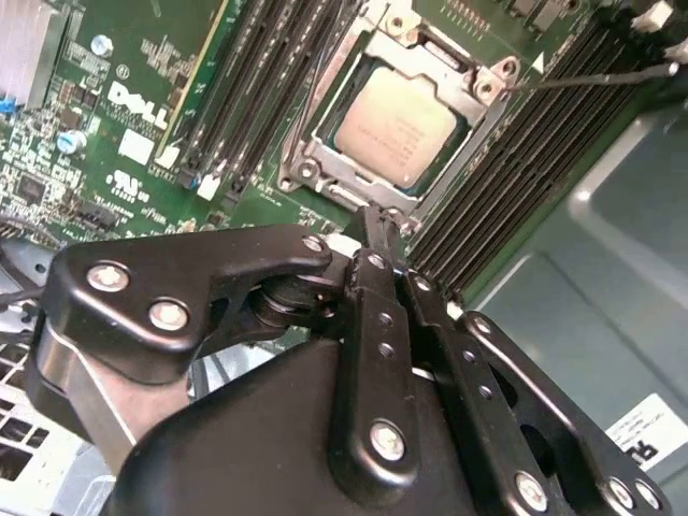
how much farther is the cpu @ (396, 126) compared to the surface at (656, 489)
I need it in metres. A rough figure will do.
That's about 0.10 m.
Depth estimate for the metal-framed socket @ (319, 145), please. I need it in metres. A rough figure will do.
Close to 0.19 m.
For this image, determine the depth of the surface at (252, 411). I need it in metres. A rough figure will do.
I'd say 0.06 m.
